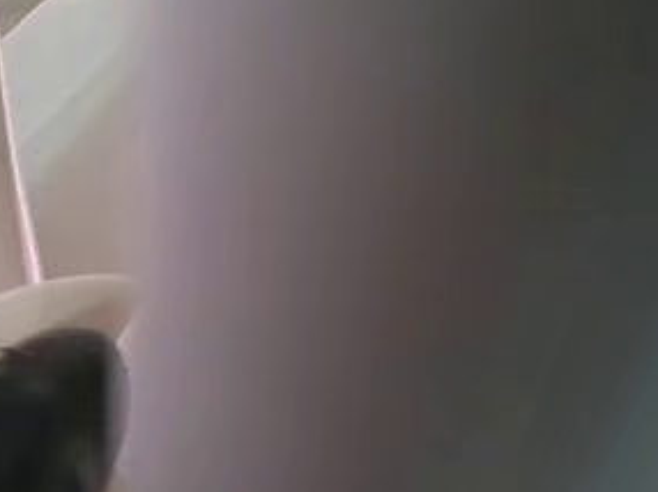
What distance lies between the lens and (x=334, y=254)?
6.4 cm

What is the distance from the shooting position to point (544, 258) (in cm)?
5.1

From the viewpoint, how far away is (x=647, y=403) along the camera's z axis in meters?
0.056

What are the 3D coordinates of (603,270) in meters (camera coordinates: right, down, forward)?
(0.014, 0.001, 0.051)

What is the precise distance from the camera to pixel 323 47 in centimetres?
6.6

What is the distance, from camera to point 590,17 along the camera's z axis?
4.6 cm

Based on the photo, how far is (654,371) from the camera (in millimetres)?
55

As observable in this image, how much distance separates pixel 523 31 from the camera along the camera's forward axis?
0.048 meters

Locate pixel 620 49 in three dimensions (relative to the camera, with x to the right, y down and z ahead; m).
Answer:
(0.014, -0.009, 0.046)

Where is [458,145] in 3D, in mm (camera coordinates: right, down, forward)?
(7, -5, 52)

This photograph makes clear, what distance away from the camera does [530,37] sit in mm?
48

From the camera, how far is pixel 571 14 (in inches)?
1.81
